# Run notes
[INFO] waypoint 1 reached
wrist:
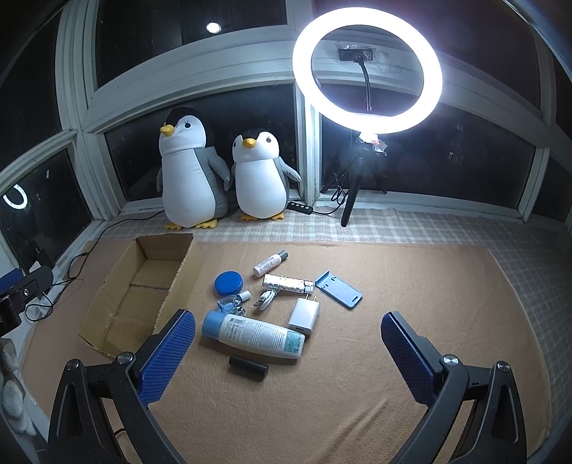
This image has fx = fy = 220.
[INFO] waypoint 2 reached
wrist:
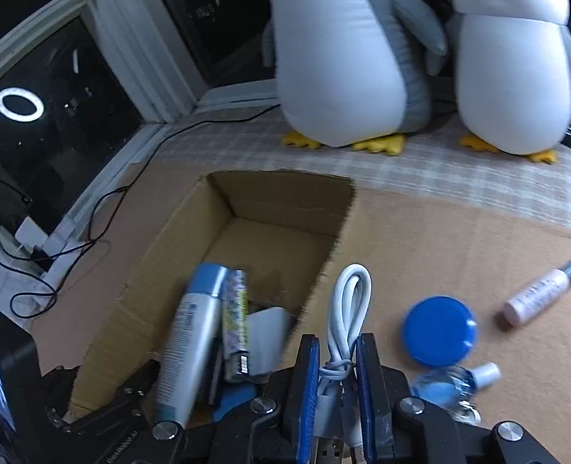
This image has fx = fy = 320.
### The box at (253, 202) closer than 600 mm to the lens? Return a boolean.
True

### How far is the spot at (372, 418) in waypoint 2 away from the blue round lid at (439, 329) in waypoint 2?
Approximately 136 mm.

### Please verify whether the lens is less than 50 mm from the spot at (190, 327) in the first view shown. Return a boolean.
False

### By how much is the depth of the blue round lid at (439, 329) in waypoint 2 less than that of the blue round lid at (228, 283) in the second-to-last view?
185 mm.

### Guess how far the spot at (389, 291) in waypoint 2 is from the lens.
Approximately 226 mm.

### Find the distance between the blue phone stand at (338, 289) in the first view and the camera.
Approximately 353 mm.

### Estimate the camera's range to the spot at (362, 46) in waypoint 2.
Approximately 255 mm.

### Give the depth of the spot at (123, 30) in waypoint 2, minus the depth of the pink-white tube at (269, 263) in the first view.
77 mm.

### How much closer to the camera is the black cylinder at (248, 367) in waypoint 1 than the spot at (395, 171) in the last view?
52 mm.

